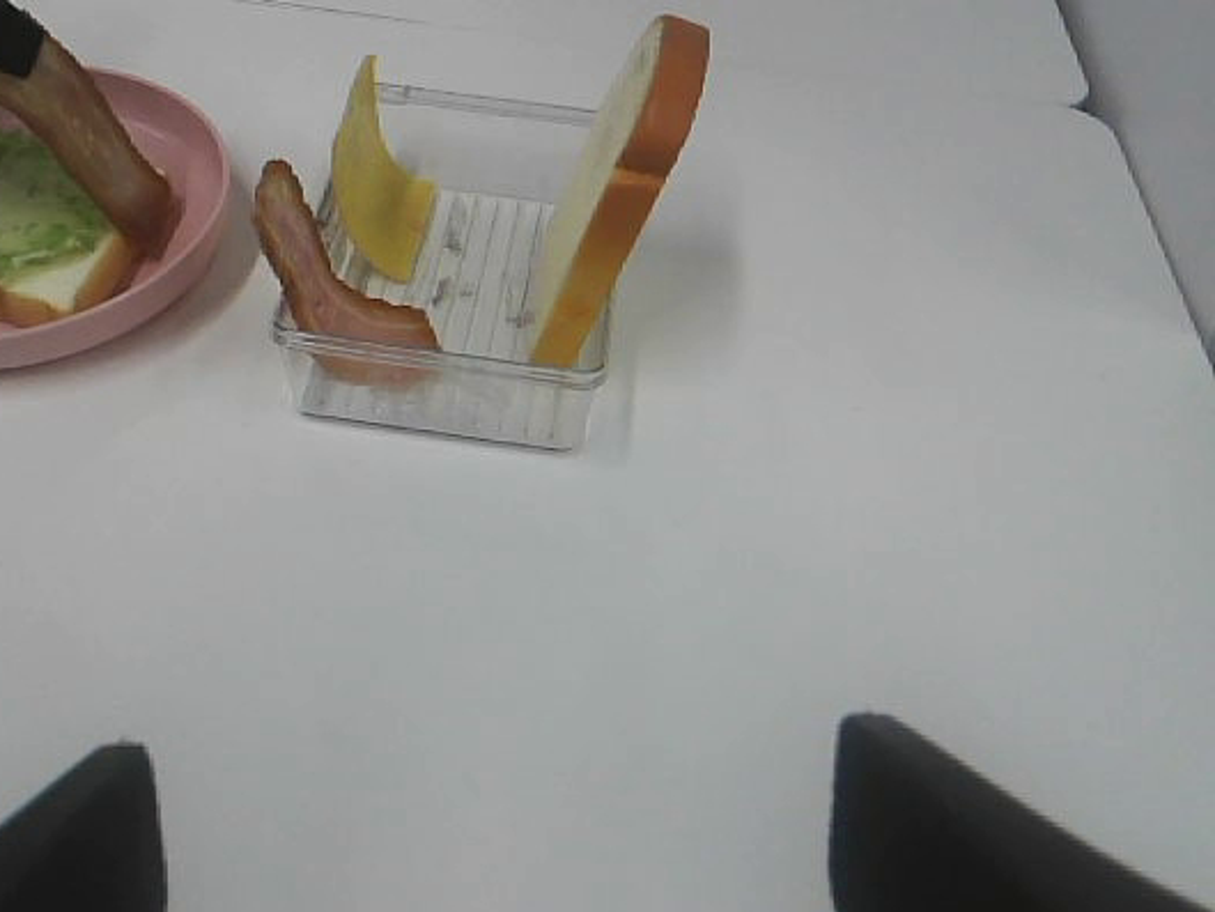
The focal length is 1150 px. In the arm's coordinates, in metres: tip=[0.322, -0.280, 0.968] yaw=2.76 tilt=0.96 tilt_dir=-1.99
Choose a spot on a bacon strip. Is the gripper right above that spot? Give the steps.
Bacon strip: pixel (329, 308)
Going straight down, the gripper lands: below the picture
Offset right in the picture ≈ -0.042 m
Offset up in the picture ≈ 0.285 m
Picture right, in the arm's axes = (cos(yaw), sin(yaw)) = (cos(2.76), sin(2.76)) = (-0.928, 0.372)
Picture up, in the arm's axes = (-sin(yaw), cos(yaw)) = (-0.372, -0.928)
Move = offset right × picture right + offset up × picture up = -0.042 × (-0.928, 0.372) + 0.285 × (-0.372, -0.928) = (-0.067, -0.280) m
Goal = tip + move = (0.322, -0.280) + (-0.067, -0.280) = (0.255, -0.560) m
Length of the move = √((-0.067)² + (-0.280)²) = 0.288 m
Lined up (within 0.02 m)? 0.288 ≥ 0.02, so no
